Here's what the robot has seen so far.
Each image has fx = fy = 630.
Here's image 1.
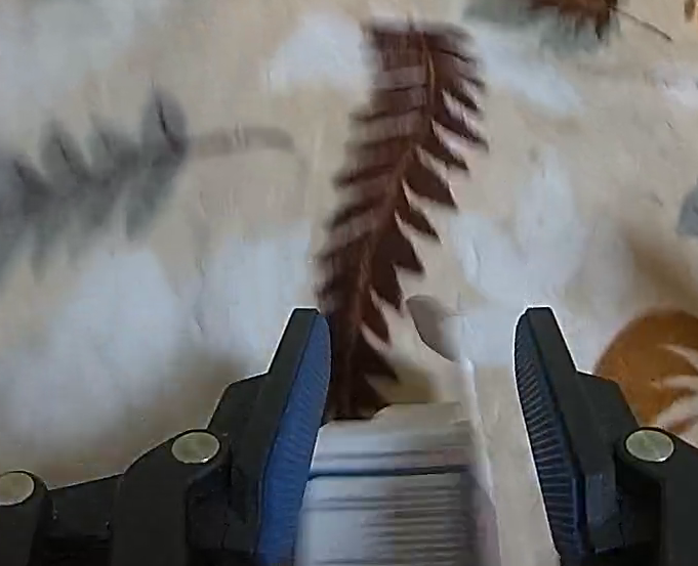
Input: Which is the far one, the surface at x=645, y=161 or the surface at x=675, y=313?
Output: Measured from the camera, the farther of the surface at x=645, y=161 and the surface at x=675, y=313 is the surface at x=645, y=161.
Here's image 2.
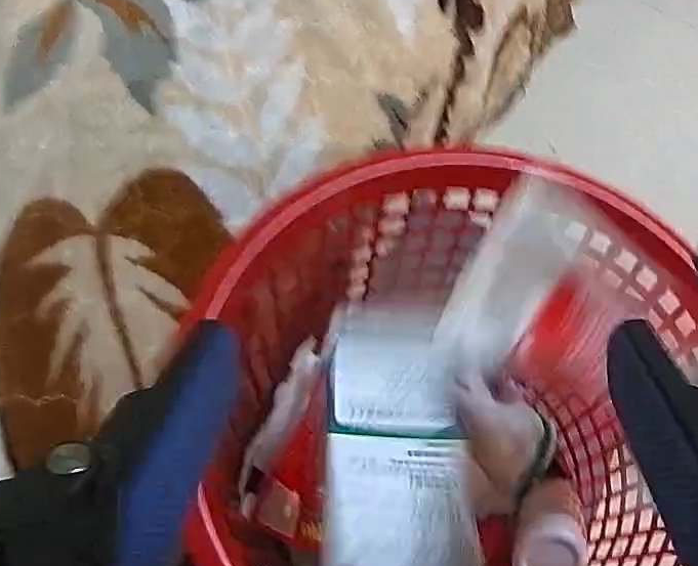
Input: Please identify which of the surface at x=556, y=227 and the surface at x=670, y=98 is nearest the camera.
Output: Between the surface at x=556, y=227 and the surface at x=670, y=98, the one that comes first in depth is the surface at x=556, y=227.
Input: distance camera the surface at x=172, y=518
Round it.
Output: Relative to the camera, the surface at x=172, y=518 sits at a depth of 9 cm.
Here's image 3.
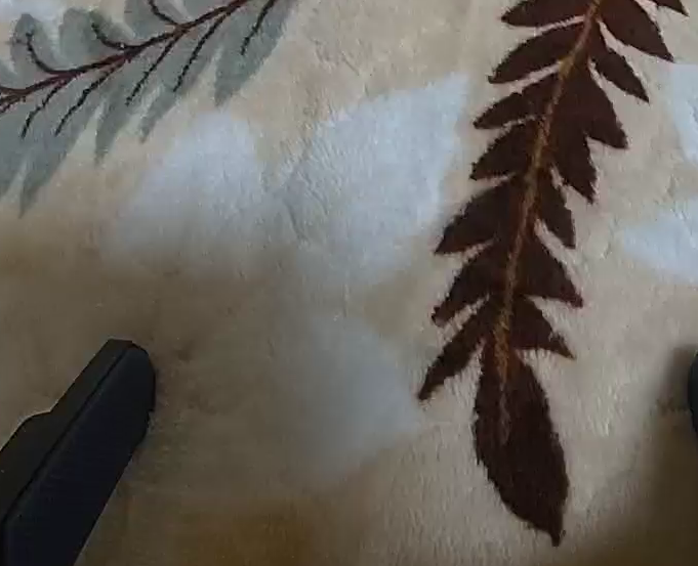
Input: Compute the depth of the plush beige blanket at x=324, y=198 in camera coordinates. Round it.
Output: By my estimate, the plush beige blanket at x=324, y=198 is 12 cm from the camera.
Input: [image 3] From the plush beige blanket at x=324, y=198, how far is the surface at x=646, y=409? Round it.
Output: A straight line from the plush beige blanket at x=324, y=198 to the surface at x=646, y=409 would be 7 cm long.
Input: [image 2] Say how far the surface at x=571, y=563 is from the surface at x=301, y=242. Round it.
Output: The direct distance between the surface at x=571, y=563 and the surface at x=301, y=242 works out to 16 cm.
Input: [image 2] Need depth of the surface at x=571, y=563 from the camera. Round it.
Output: The depth of the surface at x=571, y=563 is 22 cm.
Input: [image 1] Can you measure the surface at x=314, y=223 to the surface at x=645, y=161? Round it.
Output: The distance of the surface at x=314, y=223 from the surface at x=645, y=161 is about 16 cm.
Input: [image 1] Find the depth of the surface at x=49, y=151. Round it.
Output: Relative to the camera, the surface at x=49, y=151 sits at a depth of 20 cm.
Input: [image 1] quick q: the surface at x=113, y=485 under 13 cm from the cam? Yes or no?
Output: Yes.
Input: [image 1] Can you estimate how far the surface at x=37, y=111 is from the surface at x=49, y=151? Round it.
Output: The direct distance between the surface at x=49, y=151 and the surface at x=37, y=111 works out to 2 cm.
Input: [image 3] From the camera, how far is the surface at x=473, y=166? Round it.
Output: The z-distance from the camera to the surface at x=473, y=166 is 13 cm.
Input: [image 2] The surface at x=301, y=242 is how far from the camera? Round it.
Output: By my estimate, the surface at x=301, y=242 is 22 cm from the camera.
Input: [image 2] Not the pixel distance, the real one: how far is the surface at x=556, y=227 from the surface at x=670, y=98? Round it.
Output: The surface at x=556, y=227 and the surface at x=670, y=98 sit about 89 cm from each other.
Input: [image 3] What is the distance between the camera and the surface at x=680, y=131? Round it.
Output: The camera's distance to the surface at x=680, y=131 comes out to 13 cm.
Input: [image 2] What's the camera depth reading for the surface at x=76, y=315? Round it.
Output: The scene depth at the surface at x=76, y=315 is 20 cm.
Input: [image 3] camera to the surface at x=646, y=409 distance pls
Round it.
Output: Looking through the camera, the surface at x=646, y=409 is about 10 cm away.
